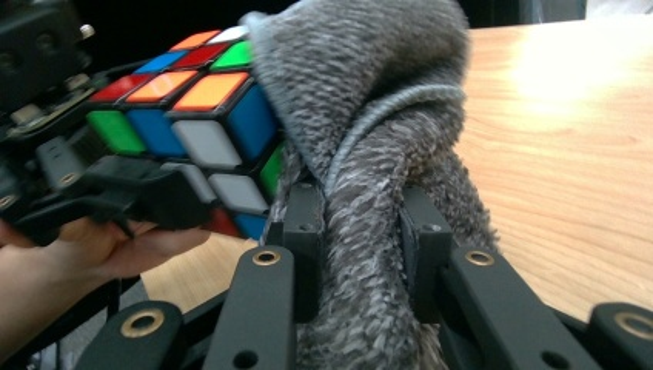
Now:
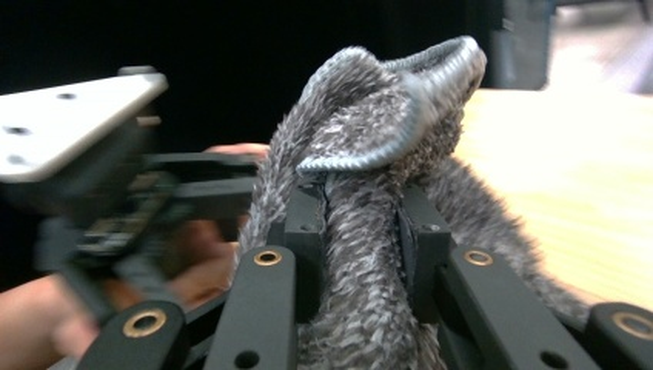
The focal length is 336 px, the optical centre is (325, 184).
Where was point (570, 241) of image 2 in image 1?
[606, 178]
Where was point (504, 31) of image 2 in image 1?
out of view
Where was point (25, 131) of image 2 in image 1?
out of view
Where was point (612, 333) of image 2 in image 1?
on the gripper
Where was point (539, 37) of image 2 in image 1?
out of view
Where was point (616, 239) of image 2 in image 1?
out of view
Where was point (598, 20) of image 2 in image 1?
out of view
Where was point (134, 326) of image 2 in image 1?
on the gripper
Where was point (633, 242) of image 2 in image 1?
out of view
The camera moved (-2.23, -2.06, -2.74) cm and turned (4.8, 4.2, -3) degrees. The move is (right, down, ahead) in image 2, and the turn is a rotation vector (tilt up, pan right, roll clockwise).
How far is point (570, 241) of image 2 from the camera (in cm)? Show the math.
Same point in image 1: (606, 178)
Lens distortion: small
Corrected for the turn = (606, 178) rotated by (-4.8, -4.2, 3) degrees = (567, 219)
Shift in y = 219 − 241 = -22 px
Pixels from centre = 219 − 184 = 35 px
Depth = (focal length × move down − pixels from centre × move ahead) / shift = (336 × (-2.06) − 35 × (-2.74)) / (-22) = (-692.16 − (-95.9)) / (-22) = -596.26 / (-22) = 27.1 cm
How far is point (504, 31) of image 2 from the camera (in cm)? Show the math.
Same point in image 1: out of view, so can't triangulate
Estimated depth ≈ 130.1 cm
